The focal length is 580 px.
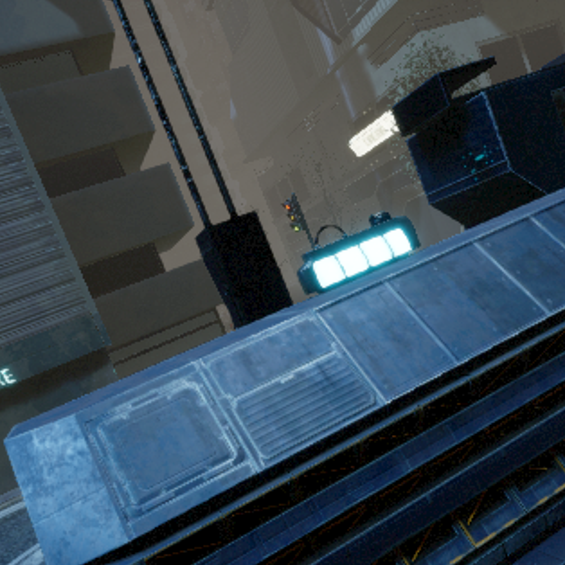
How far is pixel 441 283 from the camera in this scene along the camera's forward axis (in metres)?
4.59

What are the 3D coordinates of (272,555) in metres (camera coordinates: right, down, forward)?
(-0.06, 1.66, 3.36)

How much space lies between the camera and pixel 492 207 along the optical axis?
27.4ft

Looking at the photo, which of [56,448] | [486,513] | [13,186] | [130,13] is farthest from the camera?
[130,13]

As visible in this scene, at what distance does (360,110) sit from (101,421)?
32832 millimetres

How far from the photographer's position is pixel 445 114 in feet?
26.4

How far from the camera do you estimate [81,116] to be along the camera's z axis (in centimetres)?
1680

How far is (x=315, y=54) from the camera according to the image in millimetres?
36056

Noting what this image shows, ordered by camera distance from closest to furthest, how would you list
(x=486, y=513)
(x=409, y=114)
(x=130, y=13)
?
(x=486, y=513), (x=409, y=114), (x=130, y=13)

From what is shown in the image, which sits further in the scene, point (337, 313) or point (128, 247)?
point (128, 247)

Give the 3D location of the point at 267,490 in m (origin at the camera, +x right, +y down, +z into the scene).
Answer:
(-0.09, 1.27, 3.38)

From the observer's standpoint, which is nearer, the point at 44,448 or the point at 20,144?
the point at 44,448

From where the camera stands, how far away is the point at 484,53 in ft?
97.8

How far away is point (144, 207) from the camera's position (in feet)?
56.1

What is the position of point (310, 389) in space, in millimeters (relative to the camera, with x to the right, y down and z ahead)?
(188, 747, 3881)

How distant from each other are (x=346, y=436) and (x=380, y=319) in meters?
0.99

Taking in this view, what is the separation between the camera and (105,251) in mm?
16534

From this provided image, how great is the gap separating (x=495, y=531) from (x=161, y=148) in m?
81.4

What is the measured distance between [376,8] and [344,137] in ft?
26.7

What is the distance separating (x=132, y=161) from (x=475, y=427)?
57.9 ft

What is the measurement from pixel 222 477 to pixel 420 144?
6.62 metres

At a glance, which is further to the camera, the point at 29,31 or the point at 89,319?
the point at 29,31

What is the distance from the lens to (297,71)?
126 feet
